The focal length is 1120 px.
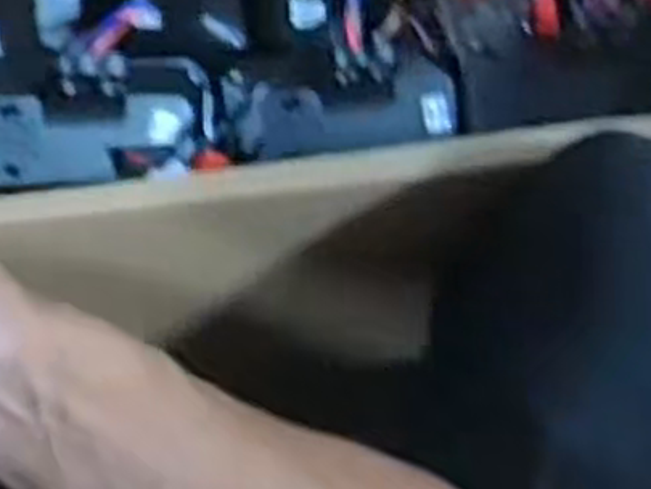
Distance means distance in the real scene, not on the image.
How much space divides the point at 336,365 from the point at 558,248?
4.80 inches

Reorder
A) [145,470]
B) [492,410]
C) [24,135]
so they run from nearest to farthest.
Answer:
[145,470]
[492,410]
[24,135]

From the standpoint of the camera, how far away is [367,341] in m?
0.537

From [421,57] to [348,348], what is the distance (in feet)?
0.727

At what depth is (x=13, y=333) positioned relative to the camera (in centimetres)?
35.6

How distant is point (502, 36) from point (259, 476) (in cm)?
36.5

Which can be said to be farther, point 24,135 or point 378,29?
point 378,29

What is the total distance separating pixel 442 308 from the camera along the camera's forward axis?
522mm

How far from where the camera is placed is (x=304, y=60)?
655 mm

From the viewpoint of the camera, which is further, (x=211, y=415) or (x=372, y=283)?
(x=372, y=283)

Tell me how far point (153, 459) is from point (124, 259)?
172 mm

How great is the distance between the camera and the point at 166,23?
0.659 meters

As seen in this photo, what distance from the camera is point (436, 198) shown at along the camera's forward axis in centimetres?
51.9

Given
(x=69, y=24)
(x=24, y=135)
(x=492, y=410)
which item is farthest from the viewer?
(x=69, y=24)

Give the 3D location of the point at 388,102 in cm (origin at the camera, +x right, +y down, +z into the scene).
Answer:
(3.8, -8.6, 67.4)

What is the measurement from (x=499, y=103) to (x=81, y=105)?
0.813 ft

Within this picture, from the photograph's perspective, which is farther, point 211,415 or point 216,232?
point 216,232

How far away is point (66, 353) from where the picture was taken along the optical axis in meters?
0.372

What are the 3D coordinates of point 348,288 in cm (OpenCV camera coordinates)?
(1.1, 2.1, 53.9)

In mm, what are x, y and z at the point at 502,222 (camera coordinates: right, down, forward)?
(80, -10, 506)

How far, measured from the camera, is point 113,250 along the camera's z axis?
1.767 feet

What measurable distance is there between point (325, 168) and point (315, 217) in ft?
0.117

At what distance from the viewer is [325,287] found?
0.541 meters
